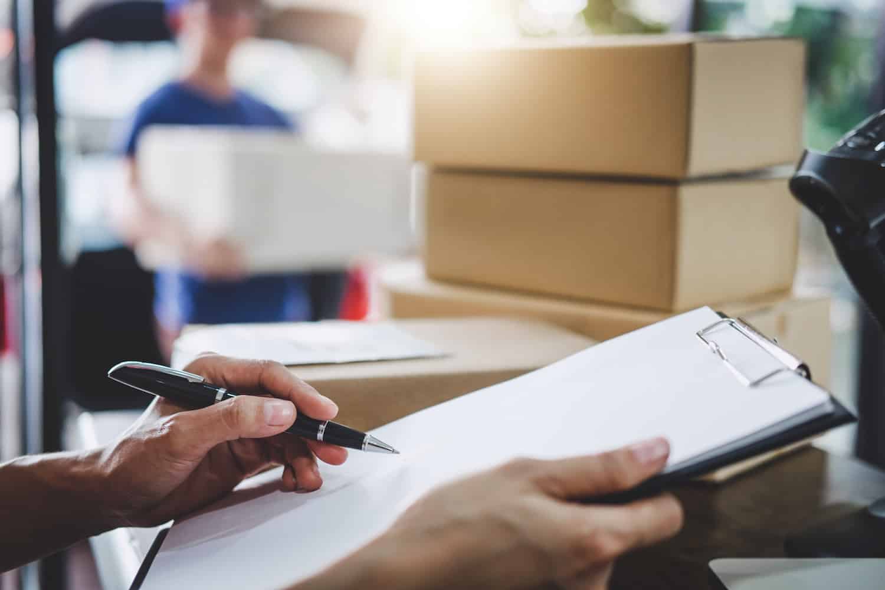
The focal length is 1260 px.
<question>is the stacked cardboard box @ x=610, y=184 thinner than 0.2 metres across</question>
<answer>No</answer>
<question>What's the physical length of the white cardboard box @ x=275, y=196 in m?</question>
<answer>0.48 metres</answer>
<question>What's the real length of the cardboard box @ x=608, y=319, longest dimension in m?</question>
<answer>0.45 metres</answer>
